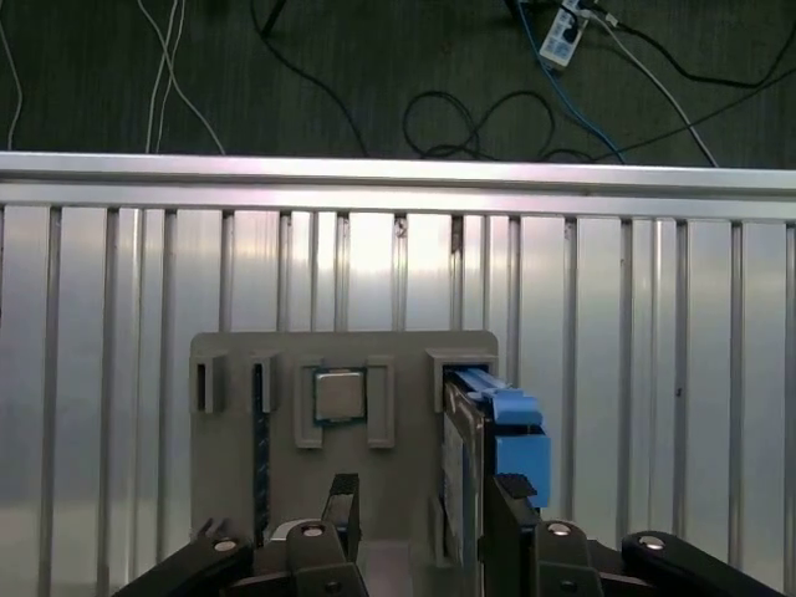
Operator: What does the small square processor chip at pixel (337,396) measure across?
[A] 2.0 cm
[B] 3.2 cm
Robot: [B] 3.2 cm
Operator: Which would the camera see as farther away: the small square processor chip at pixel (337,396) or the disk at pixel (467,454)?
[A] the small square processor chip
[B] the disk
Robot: [A] the small square processor chip
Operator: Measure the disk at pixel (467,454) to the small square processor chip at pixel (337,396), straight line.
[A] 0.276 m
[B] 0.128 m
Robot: [B] 0.128 m
